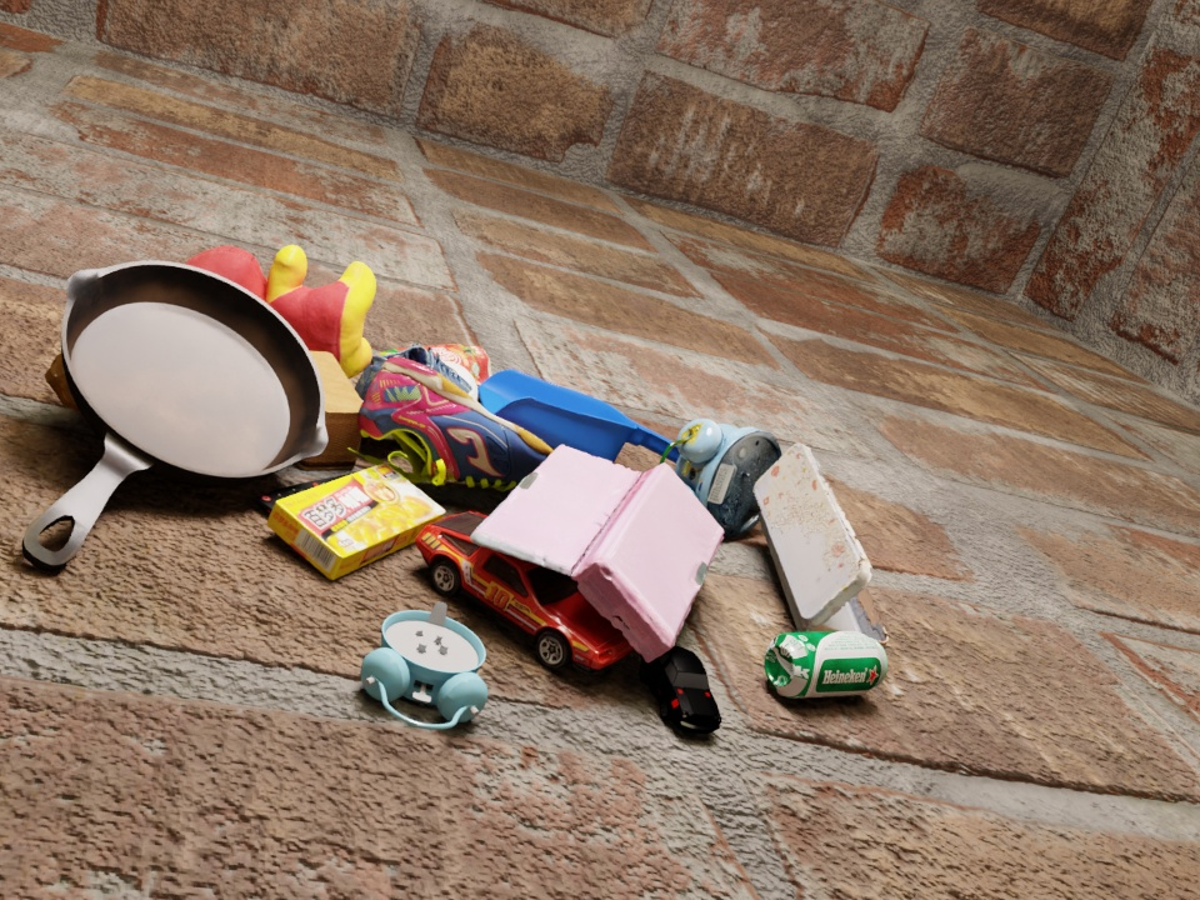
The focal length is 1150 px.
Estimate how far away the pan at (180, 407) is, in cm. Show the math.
Edges: (72, 275), (72, 558)
Actual size ~ 22.7 cm
Size in the image = 558 - 275 = 283 px
Distance = focal length * actual size / size in the image = 1150 * 22.7 / 283 = 92.2 cm
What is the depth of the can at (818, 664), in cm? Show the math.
Edges: (763, 665), (888, 660)
Actual size ~ 10.2 cm
Size in the image = sqrt((888 - 763)**2 + (665 - 660)**2) = 125 px
Distance = focal length * actual size / size in the image = 1150 * 10.2 / 125 = 93.8 cm
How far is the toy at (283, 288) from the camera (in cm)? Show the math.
Edges: (202, 250), (366, 366)
Actual size ~ 20.3 cm
Size in the image = sqrt((366 - 202)**2 + (366 - 250)**2) = 201 px
Distance = focal length * actual size / size in the image = 1150 * 20.3 / 201 = 116.1 cm
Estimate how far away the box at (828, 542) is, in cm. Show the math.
Edges: (798, 443), (865, 634)
Actual size ~ 19.1 cm
Size in the image = sqrt((865 - 798)**2 + (634 - 443)**2) = 202 px
Distance = focal length * actual size / size in the image = 1150 * 19.1 / 202 = 108.7 cm
